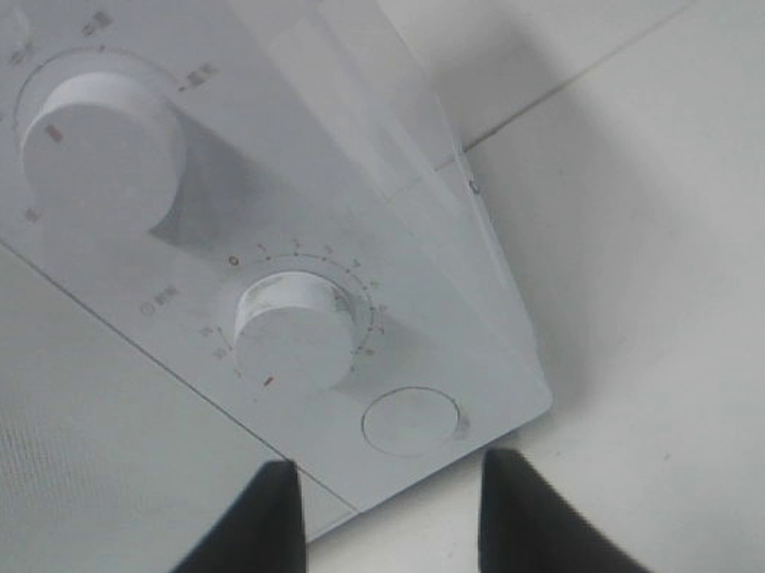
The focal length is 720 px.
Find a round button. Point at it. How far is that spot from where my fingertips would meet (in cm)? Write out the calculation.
Where the fingertips would meet: pixel (403, 564), depth ≈ 11.6 cm
Round button: pixel (412, 422), depth ≈ 26.0 cm
Ahead = object depth - fingertip depth = 26.0 - 11.6 = 14.4 cm
Right of the fingertips ≈ 0.9 cm
Down from the fingertips ≈ -0.2 cm
Straight-line distance = √(ahead² + right² + down²) = √(14.4² + 0.9² + (-0.2)²) = 14.4 cm
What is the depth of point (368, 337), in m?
0.235
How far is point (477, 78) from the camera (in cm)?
52.1
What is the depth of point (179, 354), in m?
0.233
